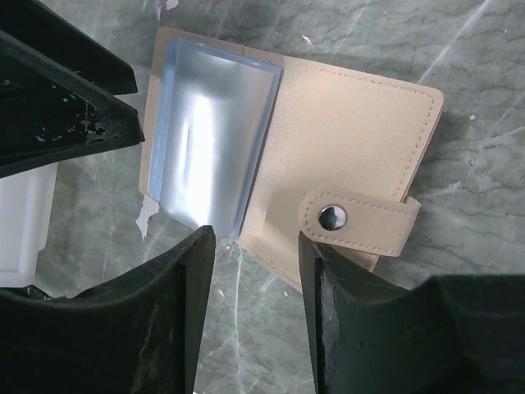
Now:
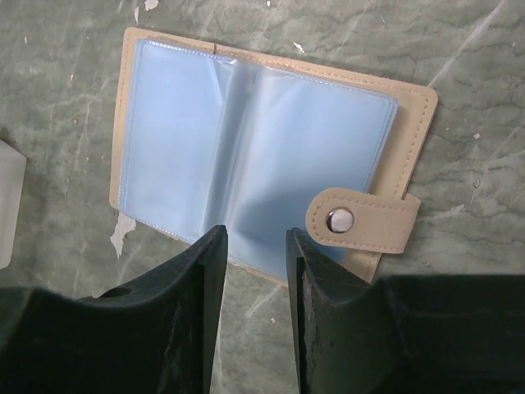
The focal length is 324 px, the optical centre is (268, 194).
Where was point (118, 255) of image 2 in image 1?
[143, 237]
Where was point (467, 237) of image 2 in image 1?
[464, 212]
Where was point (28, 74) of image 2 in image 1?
hidden
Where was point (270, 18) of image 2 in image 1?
[280, 13]
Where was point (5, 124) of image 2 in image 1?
hidden
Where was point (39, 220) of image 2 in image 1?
[71, 206]
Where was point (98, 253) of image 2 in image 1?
[125, 235]
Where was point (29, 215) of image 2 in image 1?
[63, 201]
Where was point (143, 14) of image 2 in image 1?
[164, 13]
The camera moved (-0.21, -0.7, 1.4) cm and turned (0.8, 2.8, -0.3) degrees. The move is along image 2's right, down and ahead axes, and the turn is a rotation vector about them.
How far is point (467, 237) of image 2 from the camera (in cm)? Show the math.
Match in image 1: (464, 212)
Lens distortion: small
Corrected for the turn = (464, 212) rotated by (-0.8, -2.8, 0.3) degrees = (443, 217)
Disparity in x = 443 - 467 = -24 px
Pixels from centre = 443 - 268 = 175 px
Depth = (focal length * move right - pixels from centre * move ahead) / disparity = (324 * (-0.21) - 175 * 1.4) / (-24) = (-68.04 - 245) / (-24) = -313.04 / (-24) = 13.0 cm
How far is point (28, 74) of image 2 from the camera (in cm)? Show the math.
Match in image 1: hidden, so can't triangulate
Depth by eye ≈ 21.3 cm
